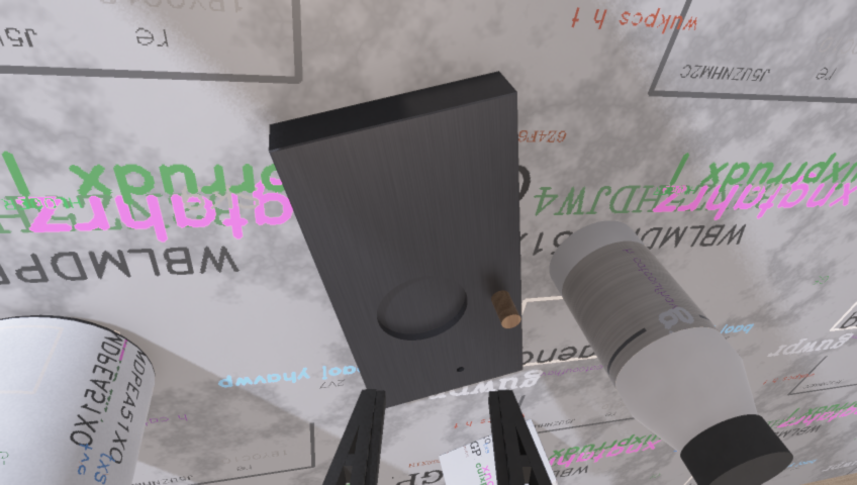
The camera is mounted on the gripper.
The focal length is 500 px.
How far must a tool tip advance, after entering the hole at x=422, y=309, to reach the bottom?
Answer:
4 mm
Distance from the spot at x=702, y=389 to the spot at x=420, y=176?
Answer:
118 mm
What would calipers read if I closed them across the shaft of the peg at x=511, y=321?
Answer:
8 mm
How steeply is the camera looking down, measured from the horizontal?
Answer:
48°
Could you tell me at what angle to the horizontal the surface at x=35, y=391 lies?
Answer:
90°
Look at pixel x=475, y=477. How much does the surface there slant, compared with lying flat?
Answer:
90°
